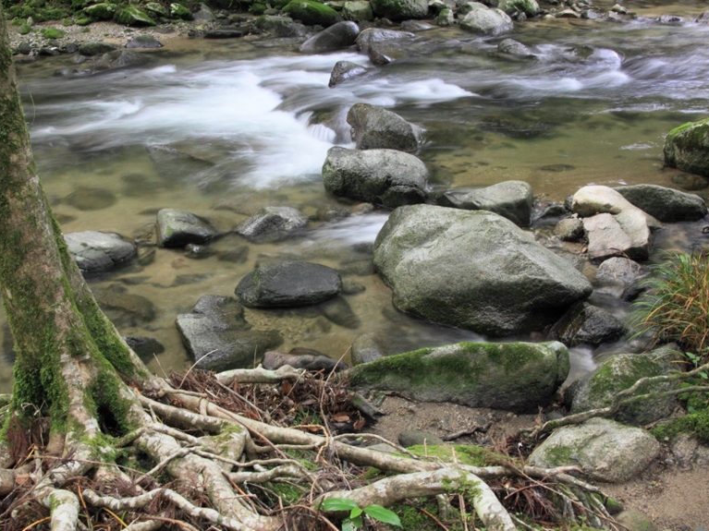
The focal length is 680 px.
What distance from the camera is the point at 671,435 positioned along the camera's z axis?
4.27 meters

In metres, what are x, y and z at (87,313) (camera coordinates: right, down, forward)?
(-1.53, 0.28, 3.83)

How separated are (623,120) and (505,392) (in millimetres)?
8574

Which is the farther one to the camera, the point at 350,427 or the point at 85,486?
the point at 350,427

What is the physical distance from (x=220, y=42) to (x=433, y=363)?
15977mm

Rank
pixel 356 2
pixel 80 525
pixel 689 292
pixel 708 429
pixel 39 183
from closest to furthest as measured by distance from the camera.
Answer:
1. pixel 80 525
2. pixel 39 183
3. pixel 708 429
4. pixel 689 292
5. pixel 356 2

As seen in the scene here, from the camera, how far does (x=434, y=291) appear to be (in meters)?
6.23

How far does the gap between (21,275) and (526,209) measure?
19.8 feet

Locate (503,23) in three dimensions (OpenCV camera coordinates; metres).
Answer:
(4.25, -6.93, 19.63)

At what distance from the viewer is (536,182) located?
933 cm

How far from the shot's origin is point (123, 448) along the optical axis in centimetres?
341

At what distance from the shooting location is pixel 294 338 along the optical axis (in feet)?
20.0

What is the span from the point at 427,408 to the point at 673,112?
9.65m

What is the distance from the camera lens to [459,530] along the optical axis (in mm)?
2968

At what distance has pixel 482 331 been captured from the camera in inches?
240

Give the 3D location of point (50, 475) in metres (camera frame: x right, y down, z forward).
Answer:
(-1.39, 0.96, 3.03)

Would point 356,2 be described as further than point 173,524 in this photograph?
Yes

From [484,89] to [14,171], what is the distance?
1207cm

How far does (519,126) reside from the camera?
11.7m

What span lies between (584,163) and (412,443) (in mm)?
6776

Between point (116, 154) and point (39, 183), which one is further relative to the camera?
point (116, 154)

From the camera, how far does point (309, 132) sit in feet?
38.5

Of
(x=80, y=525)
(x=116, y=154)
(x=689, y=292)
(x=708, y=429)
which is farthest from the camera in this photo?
(x=116, y=154)
